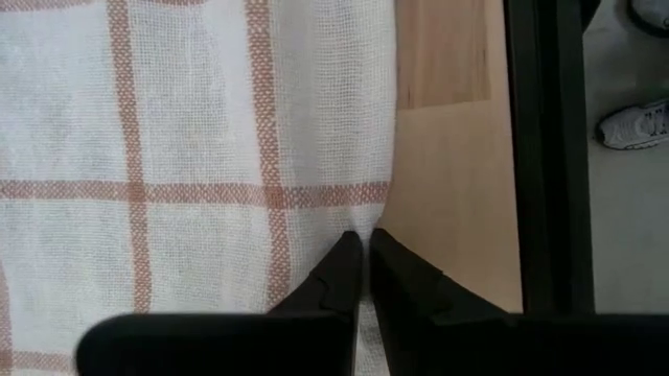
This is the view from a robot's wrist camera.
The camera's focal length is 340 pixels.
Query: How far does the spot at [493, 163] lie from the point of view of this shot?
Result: ~9.7 cm
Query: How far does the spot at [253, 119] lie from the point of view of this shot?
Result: ~10.1 cm
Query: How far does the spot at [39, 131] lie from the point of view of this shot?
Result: ~11.1 cm
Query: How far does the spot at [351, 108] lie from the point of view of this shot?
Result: ~9.8 cm
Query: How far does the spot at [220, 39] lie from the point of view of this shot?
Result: ~9.9 cm
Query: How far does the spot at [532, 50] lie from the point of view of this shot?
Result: ~9.1 cm
